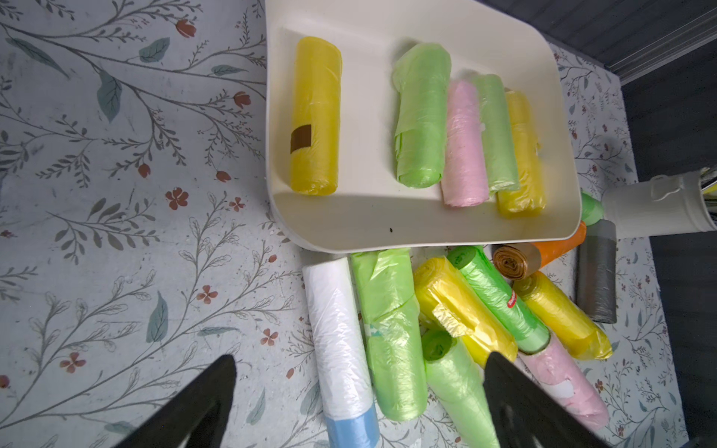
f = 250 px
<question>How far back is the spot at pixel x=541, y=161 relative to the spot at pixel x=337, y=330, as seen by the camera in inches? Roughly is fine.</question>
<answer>5 in</answer>
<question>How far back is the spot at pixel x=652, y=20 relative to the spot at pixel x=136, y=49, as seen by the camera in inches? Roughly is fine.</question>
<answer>11 in</answer>
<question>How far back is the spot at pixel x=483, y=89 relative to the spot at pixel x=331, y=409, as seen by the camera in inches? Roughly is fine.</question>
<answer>4 in</answer>
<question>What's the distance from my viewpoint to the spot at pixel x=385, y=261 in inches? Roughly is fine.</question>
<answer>9 in</answer>
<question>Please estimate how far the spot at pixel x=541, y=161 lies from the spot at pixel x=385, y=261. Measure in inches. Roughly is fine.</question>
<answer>10 in</answer>
